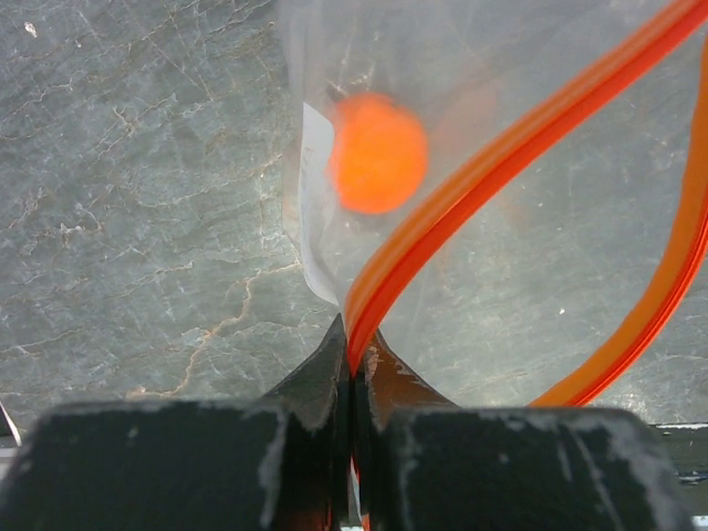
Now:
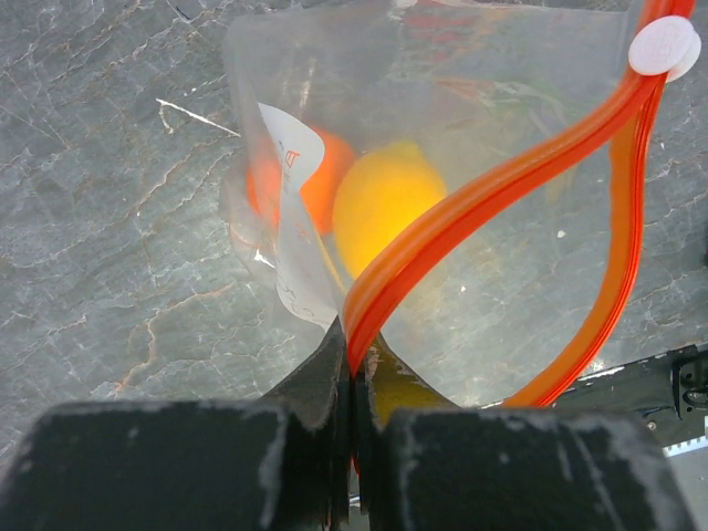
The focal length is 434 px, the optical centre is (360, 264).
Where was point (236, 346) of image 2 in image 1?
[324, 320]
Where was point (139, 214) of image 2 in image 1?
[263, 175]
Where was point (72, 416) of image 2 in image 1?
on the gripper
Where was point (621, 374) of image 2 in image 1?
[705, 432]
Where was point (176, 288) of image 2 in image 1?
[281, 253]
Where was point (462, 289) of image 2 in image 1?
[562, 311]
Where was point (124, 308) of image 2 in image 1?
[229, 262]
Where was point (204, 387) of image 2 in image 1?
[285, 352]
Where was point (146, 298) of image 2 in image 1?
[251, 257]
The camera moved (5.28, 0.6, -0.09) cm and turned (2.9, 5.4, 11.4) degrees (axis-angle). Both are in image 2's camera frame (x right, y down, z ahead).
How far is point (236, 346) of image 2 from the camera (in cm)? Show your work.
Match in image 1: (324, 320)
Lens distortion: small
Corrected for the turn = (324, 320) rotated by (-2.9, -5.4, -11.4) degrees = (296, 353)
Shift in x = 296 - 236 = 60 px
Pixels from centre = 296 - 360 = -64 px
Depth = (focal length × move right - pixels from centre × move ahead) / shift = (434 × 5.28 - (-64) × (-0.09)) / 60 = (2291.52 - 5.76) / 60 = 2285.76 / 60 = 38.1 cm
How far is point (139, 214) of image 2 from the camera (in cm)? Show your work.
Match in image 1: (263, 175)
Lens distortion: small
Corrected for the turn = (263, 175) rotated by (-2.9, -5.4, -11.4) degrees = (206, 221)
Shift in x = 206 - 139 = 67 px
Pixels from centre = 206 - 360 = -154 px
Depth = (focal length × move right - pixels from centre × move ahead) / shift = (434 × 5.28 - (-154) × (-0.09)) / 67 = (2291.52 - 13.86) / 67 = 2277.66 / 67 = 34.0 cm
